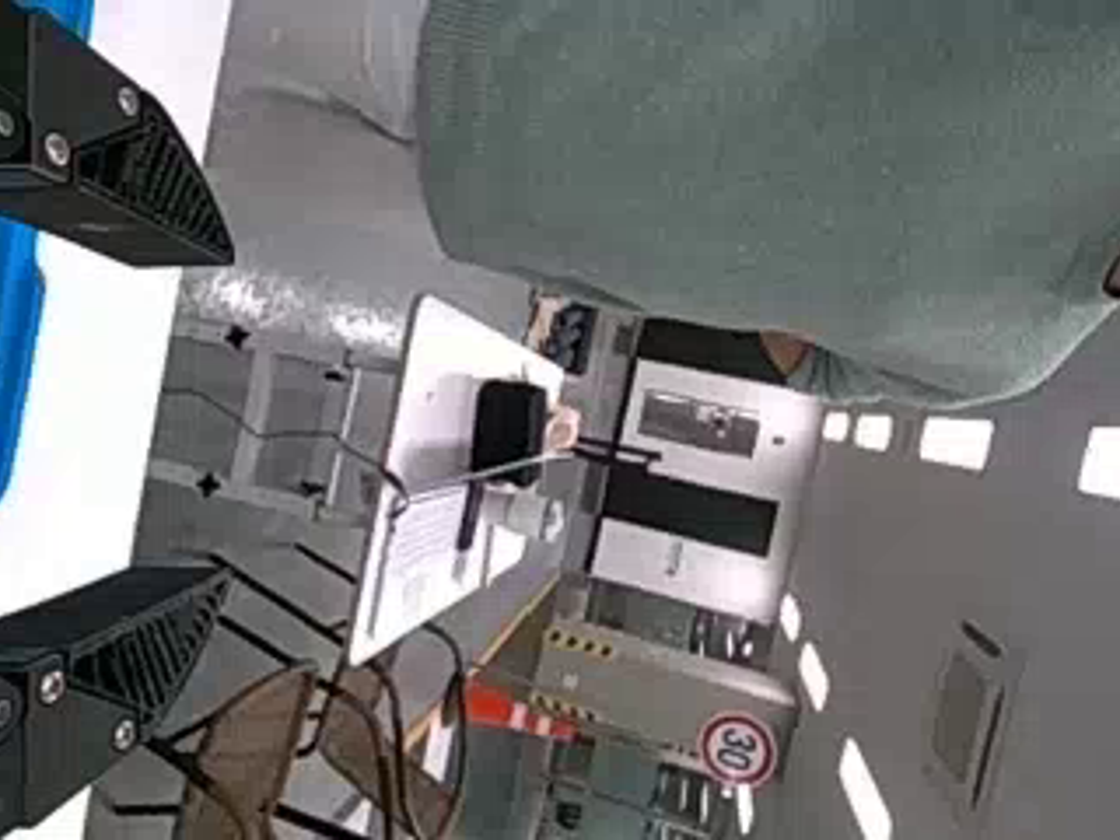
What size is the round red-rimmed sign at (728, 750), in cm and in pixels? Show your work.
Actual size ≈ 43.0 cm
Edge pixels: (701, 750), (775, 750)
Size in pixels = 775 - 701 = 74 px
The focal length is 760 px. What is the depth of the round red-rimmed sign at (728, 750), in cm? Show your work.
Depth = focal length · actual size / size in pixels = 760 · 43.0 / 74 = 441.6 cm
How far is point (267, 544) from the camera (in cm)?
225.3
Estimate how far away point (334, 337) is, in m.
2.412
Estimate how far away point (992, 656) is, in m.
3.599
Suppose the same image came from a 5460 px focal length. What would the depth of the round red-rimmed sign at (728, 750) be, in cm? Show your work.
Depth = focal length · actual size / size in pixels = 5460 · 43.0 / 74 = 3172.7 cm
